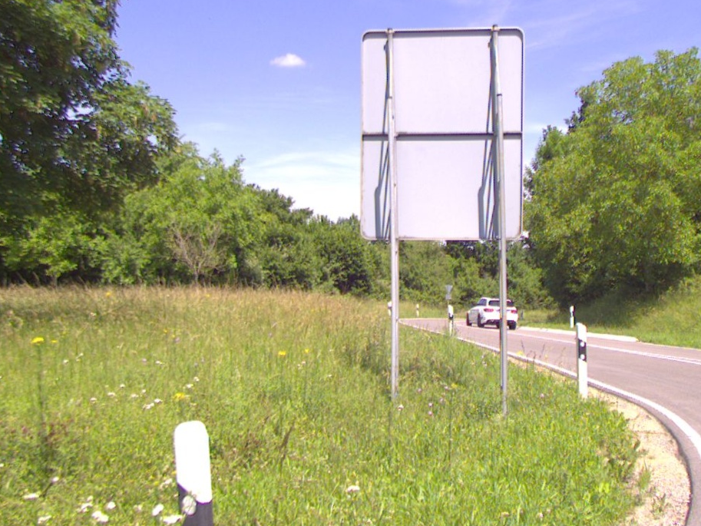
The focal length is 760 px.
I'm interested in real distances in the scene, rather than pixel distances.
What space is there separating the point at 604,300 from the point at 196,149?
86.3ft

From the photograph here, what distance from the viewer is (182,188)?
4449 cm

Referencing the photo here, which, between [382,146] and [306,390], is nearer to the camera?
[306,390]

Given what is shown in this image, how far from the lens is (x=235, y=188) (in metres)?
48.6

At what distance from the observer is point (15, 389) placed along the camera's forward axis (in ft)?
24.7

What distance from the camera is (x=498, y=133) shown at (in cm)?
900

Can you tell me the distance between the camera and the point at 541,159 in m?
50.6

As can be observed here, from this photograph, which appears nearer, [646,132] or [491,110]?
[491,110]

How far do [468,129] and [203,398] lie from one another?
4.69 m

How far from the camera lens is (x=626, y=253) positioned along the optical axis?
36.3m

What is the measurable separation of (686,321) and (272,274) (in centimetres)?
2808

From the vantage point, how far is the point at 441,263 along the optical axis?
3049 inches

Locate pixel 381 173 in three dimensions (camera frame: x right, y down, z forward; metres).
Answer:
(0.40, -1.07, 9.51)

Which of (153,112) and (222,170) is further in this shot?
(222,170)

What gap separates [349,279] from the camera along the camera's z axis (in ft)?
202

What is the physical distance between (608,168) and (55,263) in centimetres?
2990

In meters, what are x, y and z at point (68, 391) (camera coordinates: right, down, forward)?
(-2.59, 1.14, 7.13)

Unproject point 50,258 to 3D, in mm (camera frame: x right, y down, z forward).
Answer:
(-16628, -241, 43147)

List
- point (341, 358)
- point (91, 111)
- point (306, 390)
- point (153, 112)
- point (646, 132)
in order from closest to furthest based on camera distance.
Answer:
point (306, 390) < point (341, 358) < point (153, 112) < point (91, 111) < point (646, 132)

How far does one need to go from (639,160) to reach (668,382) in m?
23.8

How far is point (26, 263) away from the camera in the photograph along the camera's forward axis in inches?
1814

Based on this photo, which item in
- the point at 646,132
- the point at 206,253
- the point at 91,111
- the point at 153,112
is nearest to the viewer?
the point at 153,112

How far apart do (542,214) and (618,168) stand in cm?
868
